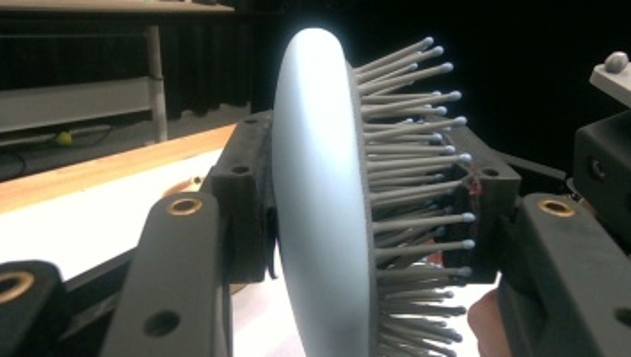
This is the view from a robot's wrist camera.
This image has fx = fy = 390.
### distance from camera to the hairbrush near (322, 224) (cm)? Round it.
~8 centimetres

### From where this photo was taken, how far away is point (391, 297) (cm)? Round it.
~9 centimetres

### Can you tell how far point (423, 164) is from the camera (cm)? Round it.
~9 centimetres

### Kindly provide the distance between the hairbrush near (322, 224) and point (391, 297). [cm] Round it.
~3 centimetres

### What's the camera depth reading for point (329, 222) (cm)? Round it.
~8 centimetres

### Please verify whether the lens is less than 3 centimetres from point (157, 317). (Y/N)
N

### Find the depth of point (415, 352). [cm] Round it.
~9 centimetres

